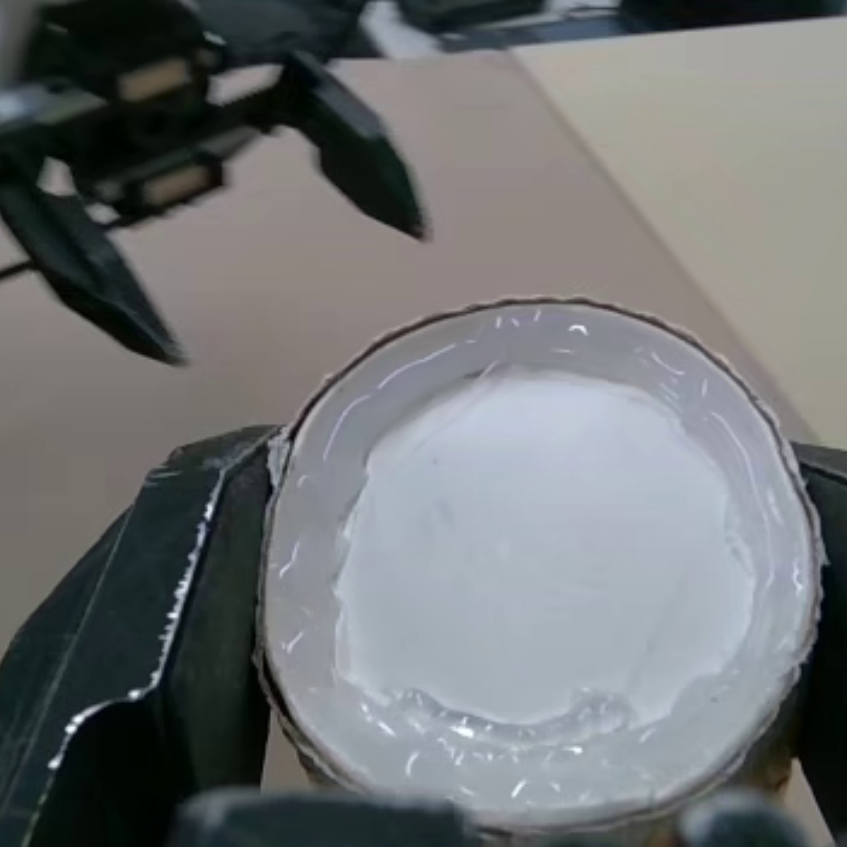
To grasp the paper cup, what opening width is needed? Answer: The estimated width of the paper cup is 4.6 cm.
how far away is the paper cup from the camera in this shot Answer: The camera's distance to the paper cup comes out to 8.2 cm.
